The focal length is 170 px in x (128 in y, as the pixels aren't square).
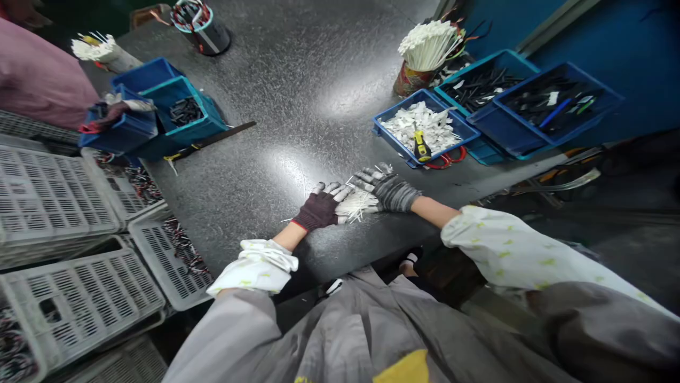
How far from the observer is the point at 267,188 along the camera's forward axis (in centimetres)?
47.1

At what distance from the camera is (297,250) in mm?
451

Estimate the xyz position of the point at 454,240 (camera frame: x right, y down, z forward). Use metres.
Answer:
(0.191, 0.109, 0.305)

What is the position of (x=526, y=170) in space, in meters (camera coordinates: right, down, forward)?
(0.481, -0.072, 0.489)

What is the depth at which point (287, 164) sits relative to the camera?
0.480 meters

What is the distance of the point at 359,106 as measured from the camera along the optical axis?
1.628ft

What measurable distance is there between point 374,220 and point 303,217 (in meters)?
0.188

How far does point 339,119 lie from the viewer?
491 mm

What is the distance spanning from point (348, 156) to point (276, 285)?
16.41 inches

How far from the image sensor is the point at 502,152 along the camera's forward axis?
404 mm

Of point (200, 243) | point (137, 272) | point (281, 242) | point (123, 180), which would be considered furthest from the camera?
point (123, 180)

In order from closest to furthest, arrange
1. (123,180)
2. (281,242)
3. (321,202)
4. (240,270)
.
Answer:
(240,270)
(281,242)
(321,202)
(123,180)

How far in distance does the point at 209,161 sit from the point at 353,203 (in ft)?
1.524

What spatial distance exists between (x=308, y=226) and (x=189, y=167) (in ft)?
1.487

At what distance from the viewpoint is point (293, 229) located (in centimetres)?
37.8

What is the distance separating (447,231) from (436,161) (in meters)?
0.264

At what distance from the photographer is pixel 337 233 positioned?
1.472 ft

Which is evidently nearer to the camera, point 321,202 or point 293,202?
point 321,202

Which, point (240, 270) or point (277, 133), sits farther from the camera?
point (277, 133)

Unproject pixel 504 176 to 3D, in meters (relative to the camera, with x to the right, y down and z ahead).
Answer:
(0.423, -0.051, 0.481)

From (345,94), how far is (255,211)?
0.522m

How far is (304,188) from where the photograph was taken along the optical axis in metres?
0.470

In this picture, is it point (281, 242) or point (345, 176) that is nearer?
point (281, 242)
